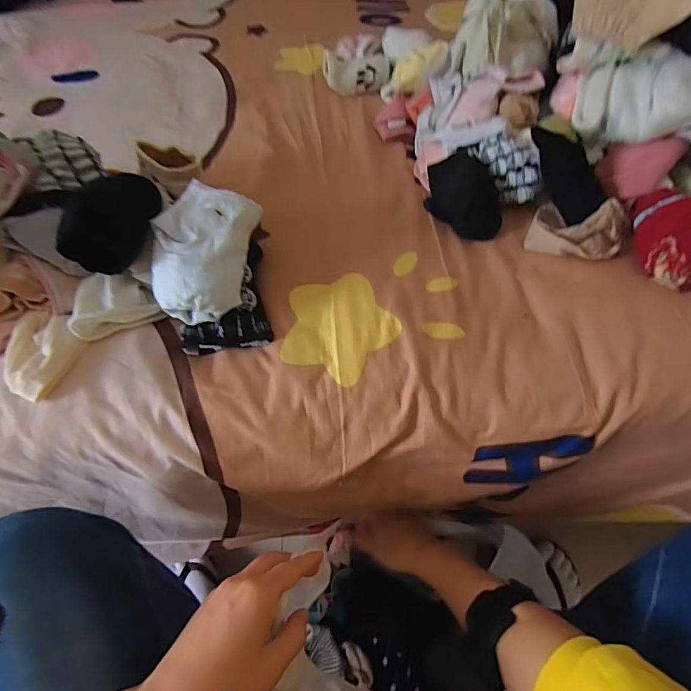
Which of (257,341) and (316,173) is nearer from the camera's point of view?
(257,341)

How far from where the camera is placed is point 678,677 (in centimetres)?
31.0

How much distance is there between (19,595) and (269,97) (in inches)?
25.63

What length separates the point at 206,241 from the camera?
14.44 inches

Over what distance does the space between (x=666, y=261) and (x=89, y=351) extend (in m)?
0.52

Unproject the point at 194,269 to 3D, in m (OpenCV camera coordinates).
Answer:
(-0.121, -0.062, 0.353)

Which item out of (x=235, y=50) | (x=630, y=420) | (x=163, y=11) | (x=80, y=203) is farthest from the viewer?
(x=163, y=11)

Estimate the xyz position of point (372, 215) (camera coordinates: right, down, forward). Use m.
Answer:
(0.030, -0.144, 0.487)

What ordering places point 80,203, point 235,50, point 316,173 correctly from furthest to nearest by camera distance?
point 235,50 → point 316,173 → point 80,203

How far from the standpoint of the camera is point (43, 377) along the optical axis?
1.138 ft

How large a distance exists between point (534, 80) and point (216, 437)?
0.51 metres

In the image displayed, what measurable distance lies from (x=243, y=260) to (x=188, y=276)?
52 mm

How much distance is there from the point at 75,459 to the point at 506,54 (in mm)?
618

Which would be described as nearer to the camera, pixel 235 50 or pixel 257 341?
pixel 257 341

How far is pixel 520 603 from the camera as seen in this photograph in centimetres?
36.6

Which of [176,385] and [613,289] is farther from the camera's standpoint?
[613,289]

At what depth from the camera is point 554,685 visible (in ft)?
0.99

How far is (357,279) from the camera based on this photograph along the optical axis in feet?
1.38

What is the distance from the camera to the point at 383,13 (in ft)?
2.79

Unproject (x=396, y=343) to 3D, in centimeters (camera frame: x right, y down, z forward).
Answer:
(4.6, -0.2, 38.8)

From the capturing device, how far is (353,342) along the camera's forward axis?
0.39m

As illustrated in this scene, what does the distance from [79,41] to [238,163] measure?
0.47 meters

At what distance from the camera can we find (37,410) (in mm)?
348
